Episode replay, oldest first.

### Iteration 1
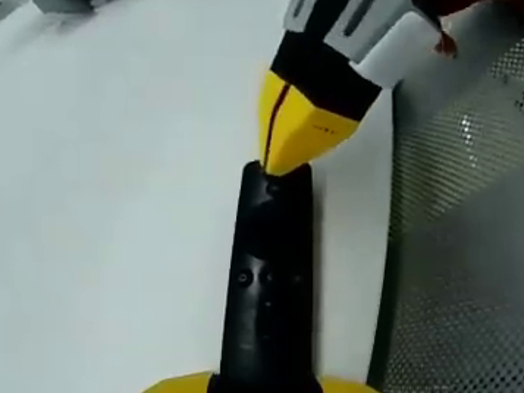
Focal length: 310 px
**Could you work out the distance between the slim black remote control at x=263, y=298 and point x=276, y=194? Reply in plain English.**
Measured in 3D, the distance from the slim black remote control at x=263, y=298 to point x=276, y=194 is 47 mm.


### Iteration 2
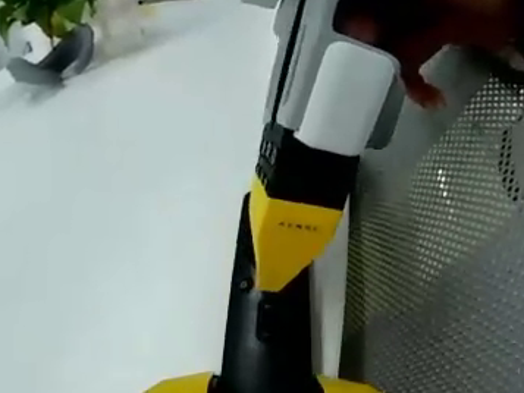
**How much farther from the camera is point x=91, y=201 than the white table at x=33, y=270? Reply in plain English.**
Along the optical axis, point x=91, y=201 is offset behind the white table at x=33, y=270 by 46 mm.


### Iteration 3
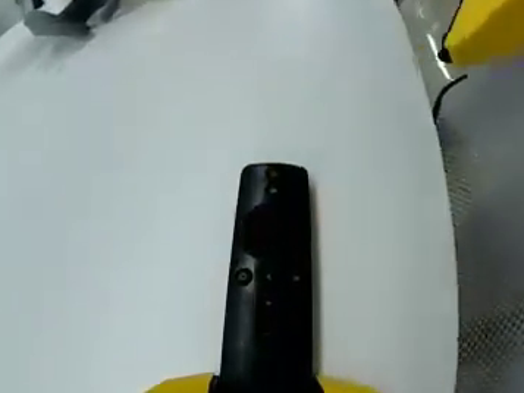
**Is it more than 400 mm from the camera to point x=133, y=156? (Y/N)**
N

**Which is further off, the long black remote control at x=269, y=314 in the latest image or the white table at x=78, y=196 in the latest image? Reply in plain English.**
Looking at the long black remote control at x=269, y=314 in the latest image and the white table at x=78, y=196 in the latest image, the one further back is the white table.

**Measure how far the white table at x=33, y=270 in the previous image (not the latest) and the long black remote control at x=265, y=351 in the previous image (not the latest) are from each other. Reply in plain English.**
The white table at x=33, y=270 in the previous image (not the latest) and the long black remote control at x=265, y=351 in the previous image (not the latest) are 163 mm apart.

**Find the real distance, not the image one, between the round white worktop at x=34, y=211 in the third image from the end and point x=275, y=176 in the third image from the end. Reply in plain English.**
The distance from the round white worktop at x=34, y=211 in the third image from the end to point x=275, y=176 in the third image from the end is 168 mm.

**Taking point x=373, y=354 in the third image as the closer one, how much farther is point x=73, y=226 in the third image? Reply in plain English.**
Along the optical axis, point x=73, y=226 in the third image is offset behind point x=373, y=354 in the third image by 53 mm.

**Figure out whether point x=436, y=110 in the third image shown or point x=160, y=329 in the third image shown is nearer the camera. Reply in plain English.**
Of point x=160, y=329 in the third image shown and point x=436, y=110 in the third image shown, nearest the camera position is point x=160, y=329 in the third image shown.

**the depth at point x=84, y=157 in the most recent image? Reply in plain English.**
The estimated depth of point x=84, y=157 in the most recent image from the camera is 212 mm.

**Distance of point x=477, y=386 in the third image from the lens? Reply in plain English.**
The depth of point x=477, y=386 in the third image is 104 mm.

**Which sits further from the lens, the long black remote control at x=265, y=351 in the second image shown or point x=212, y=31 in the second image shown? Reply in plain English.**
From the camera's viewpoint, the farther of point x=212, y=31 in the second image shown and the long black remote control at x=265, y=351 in the second image shown is point x=212, y=31 in the second image shown.

